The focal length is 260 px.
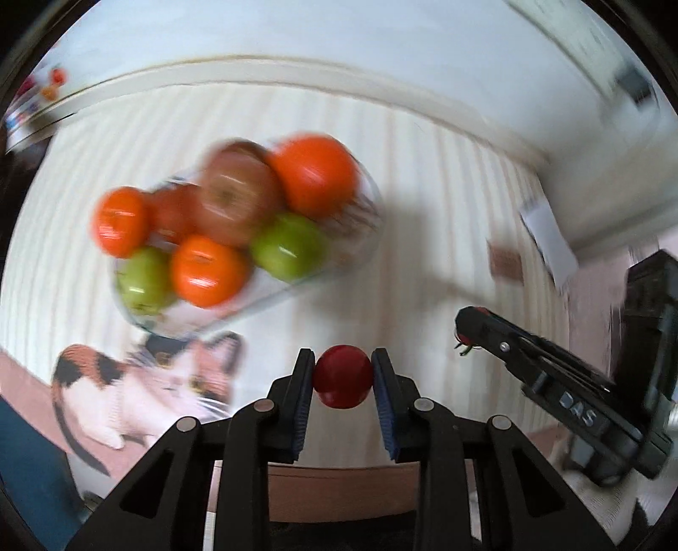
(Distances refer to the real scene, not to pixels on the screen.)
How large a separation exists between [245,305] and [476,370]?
26.2cm

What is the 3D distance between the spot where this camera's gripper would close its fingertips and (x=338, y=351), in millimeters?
16

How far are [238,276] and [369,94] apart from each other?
313 mm

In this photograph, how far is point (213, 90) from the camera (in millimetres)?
269

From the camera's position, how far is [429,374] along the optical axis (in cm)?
25.4

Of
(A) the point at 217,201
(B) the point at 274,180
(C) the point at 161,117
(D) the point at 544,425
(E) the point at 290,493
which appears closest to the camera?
(A) the point at 217,201

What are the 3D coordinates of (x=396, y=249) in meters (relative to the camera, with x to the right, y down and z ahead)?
(0.060, -0.041, 0.273)

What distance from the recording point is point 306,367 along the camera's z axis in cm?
10.7

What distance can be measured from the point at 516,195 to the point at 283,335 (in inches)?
16.52

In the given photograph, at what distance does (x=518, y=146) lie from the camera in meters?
0.329

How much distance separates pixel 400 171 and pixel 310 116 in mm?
140

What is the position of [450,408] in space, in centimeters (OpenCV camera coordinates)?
(12.4, 13.6, 25.1)

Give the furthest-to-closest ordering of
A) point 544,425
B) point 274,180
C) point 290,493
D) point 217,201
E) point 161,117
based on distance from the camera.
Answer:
point 544,425 → point 161,117 → point 290,493 → point 274,180 → point 217,201

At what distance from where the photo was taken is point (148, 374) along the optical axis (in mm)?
195

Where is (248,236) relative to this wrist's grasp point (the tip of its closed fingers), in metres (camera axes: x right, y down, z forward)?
(-0.066, -0.072, 0.047)

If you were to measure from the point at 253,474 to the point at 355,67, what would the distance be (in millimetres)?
410

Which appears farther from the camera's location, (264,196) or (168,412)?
(168,412)

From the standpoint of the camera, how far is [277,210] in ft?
0.602

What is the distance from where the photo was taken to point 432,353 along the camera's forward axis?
25.9cm

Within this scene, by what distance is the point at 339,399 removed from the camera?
11.0 centimetres

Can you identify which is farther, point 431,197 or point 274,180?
point 431,197

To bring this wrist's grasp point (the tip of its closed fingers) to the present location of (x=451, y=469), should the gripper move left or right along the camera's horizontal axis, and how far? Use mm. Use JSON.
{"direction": "right", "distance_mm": 30}

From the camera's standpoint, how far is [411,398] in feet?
0.284

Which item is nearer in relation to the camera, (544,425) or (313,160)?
(313,160)

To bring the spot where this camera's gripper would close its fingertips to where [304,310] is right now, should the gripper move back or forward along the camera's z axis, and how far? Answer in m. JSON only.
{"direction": "forward", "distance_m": 0.110}

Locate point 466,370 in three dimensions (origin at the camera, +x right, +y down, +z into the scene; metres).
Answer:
(0.145, 0.095, 0.264)

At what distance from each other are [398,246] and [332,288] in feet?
0.287
